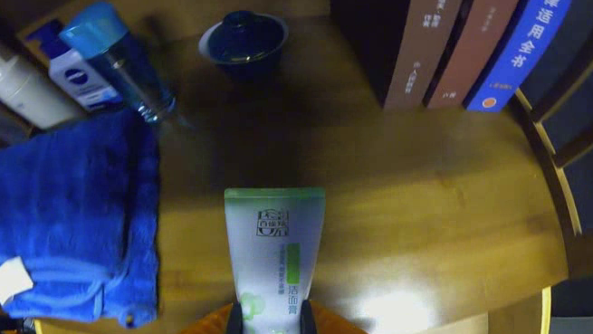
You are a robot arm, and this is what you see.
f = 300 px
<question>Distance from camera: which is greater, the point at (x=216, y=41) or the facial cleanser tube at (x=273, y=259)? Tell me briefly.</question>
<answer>The point at (x=216, y=41) is deeper.</answer>
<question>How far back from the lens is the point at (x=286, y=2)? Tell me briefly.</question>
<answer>It's roughly 27.1 cm from the lens.</answer>
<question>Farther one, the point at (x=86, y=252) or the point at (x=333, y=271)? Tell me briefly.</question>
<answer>The more distant is the point at (x=333, y=271).</answer>
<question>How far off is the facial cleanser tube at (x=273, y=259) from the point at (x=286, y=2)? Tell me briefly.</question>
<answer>Roughly 29.1 cm.</answer>
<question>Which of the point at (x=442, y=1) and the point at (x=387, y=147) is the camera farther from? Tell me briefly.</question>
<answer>The point at (x=387, y=147) is the more distant one.</answer>
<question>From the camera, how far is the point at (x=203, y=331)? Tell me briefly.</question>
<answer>Roughly 9.8 cm from the viewpoint.</answer>
